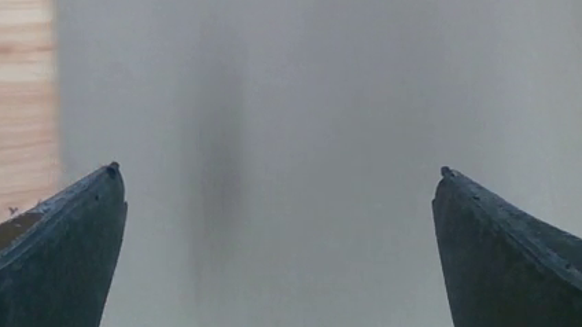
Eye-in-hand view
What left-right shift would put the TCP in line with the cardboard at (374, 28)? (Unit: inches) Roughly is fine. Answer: Right: 2 in.
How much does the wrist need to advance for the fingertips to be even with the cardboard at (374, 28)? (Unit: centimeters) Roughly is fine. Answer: 15 cm.
